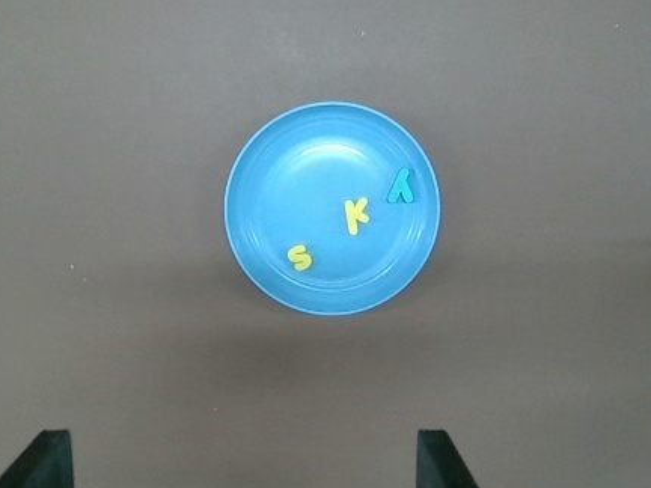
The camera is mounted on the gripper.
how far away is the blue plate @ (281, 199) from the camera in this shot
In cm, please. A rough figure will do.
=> 55 cm.
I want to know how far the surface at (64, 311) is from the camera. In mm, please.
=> 568 mm.
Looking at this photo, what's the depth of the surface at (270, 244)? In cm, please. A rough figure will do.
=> 55 cm.
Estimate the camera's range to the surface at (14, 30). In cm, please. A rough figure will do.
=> 52 cm.
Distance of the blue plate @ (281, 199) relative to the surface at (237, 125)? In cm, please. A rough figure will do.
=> 8 cm.
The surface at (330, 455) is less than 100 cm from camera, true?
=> Yes.
